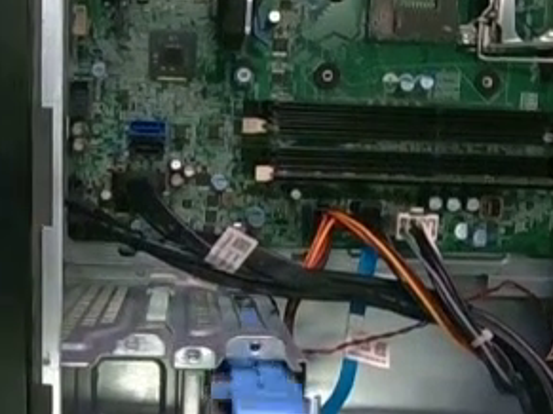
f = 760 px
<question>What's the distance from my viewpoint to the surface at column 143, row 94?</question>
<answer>348 millimeters.</answer>
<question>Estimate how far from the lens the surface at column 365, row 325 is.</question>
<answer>The surface at column 365, row 325 sits about 325 millimeters away.</answer>
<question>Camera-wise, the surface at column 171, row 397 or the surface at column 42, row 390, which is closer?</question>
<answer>Closer: the surface at column 42, row 390</answer>
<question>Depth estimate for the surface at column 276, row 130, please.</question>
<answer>Its depth is about 349 millimeters.</answer>
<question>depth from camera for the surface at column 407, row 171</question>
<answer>The camera is 358 millimeters from the surface at column 407, row 171.</answer>
